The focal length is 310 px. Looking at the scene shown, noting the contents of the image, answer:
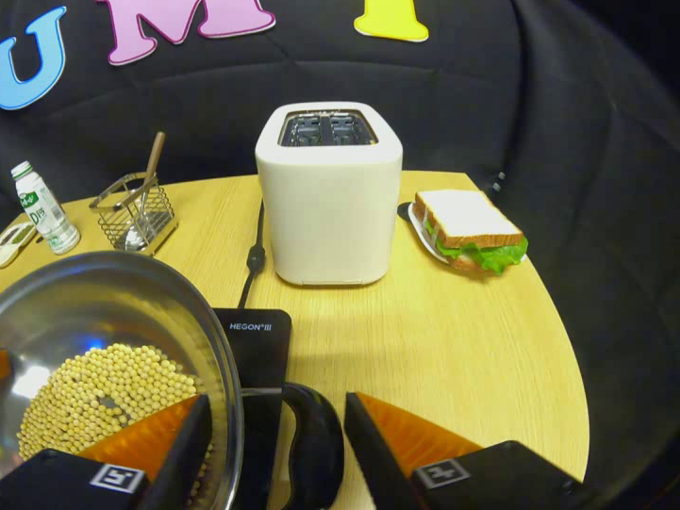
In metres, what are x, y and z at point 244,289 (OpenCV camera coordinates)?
(-0.092, 0.038, 0.281)

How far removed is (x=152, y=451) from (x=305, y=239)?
0.22m

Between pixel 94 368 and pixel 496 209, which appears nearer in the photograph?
pixel 94 368

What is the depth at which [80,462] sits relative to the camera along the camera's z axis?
4.3 centimetres

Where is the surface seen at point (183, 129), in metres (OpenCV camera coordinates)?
(-0.333, -0.330, 0.559)

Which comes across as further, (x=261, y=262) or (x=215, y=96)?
(x=215, y=96)

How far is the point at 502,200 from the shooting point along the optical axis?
0.76 m

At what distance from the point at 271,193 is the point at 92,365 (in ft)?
0.74

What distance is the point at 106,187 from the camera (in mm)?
613

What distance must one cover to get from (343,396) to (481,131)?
0.74 metres

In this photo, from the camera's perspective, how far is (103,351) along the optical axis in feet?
0.60

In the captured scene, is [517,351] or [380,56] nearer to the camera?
[517,351]

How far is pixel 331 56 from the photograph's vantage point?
49.3 centimetres

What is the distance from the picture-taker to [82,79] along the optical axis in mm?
381

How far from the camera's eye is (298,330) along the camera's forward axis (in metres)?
0.27

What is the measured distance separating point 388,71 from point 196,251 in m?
0.56

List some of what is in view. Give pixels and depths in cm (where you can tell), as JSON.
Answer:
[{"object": "black handle", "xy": [311, 451]}, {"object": "beans", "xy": [104, 394], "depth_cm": 15.3}, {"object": "white toaster", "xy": [328, 196], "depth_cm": 23.0}, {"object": "cooktop", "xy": [259, 347], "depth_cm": 20.7}, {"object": "pot", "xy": [85, 319], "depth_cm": 18.2}, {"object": "sandwich", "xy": [467, 229], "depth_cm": 30.9}]

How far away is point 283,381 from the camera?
187mm
